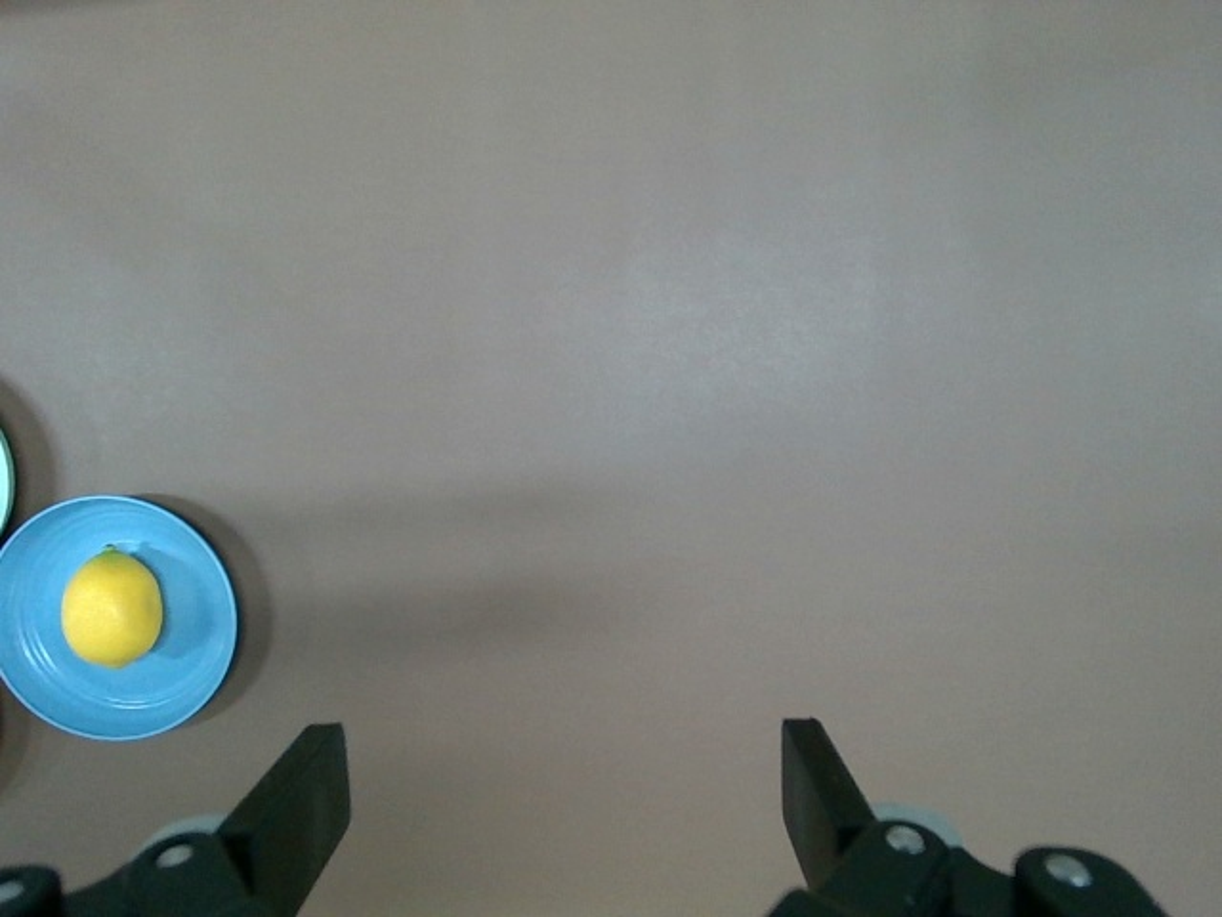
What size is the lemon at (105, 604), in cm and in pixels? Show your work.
Physical size ≈ 7.7 cm
Opposite edges: (75, 574), (149, 648)
Apparent size = √((149 − 75)² + (648 − 574)²) = 105 px
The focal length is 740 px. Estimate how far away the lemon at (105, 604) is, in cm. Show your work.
Depth = focal length × physical size / apparent size = 740 × 7.7 / 105 = 54.3 cm
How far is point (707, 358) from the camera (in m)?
0.591
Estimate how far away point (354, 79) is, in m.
0.571
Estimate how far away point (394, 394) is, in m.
0.592
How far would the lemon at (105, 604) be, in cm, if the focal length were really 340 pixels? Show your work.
Depth = focal length × physical size / apparent size = 340 × 7.7 / 105 = 24.9 cm
